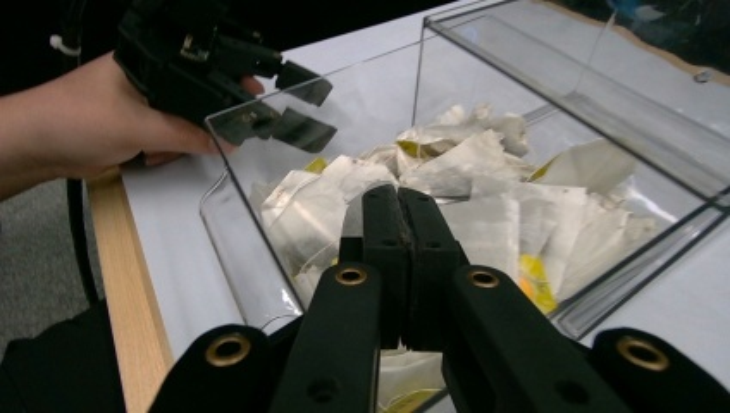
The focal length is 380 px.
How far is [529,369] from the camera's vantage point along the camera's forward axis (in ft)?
0.166

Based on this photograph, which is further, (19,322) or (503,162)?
(19,322)

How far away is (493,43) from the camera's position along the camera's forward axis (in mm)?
216

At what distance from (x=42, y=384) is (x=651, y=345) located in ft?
1.120

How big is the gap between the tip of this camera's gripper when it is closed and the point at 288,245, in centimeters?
7.1

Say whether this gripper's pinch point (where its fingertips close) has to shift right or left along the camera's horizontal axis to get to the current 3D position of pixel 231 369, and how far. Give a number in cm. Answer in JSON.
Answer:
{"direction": "left", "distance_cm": 2.7}

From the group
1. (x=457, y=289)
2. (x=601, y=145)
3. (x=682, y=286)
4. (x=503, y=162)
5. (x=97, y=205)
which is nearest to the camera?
(x=457, y=289)

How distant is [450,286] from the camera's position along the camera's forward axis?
7.4 centimetres

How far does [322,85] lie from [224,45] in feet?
0.359

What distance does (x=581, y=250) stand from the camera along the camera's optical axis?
153 millimetres

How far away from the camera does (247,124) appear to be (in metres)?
0.173

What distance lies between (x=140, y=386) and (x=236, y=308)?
0.201ft

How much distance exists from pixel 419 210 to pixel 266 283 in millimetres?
148

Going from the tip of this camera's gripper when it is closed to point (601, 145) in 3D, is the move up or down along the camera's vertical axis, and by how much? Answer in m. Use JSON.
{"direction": "up", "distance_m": 0.032}

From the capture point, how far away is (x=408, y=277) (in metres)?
0.083

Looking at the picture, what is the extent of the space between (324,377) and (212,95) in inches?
7.97

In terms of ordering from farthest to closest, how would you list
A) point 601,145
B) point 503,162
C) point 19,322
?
point 19,322
point 503,162
point 601,145

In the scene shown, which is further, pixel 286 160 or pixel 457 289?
pixel 286 160

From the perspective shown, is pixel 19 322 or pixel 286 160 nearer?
pixel 286 160

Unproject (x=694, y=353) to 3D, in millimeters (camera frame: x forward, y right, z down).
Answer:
(192, 171, 76)

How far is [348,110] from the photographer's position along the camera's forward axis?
20.5cm

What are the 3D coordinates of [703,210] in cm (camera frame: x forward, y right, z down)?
(11.6, 10.6, 0.1)

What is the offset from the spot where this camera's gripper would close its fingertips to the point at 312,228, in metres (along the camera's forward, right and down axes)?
(0.057, -0.032, 0.003)

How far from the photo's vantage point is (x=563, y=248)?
15.4cm

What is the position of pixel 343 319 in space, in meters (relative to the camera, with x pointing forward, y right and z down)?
(0.061, -0.003, 0.018)

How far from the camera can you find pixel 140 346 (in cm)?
21.1

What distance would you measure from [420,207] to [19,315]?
3.910 ft
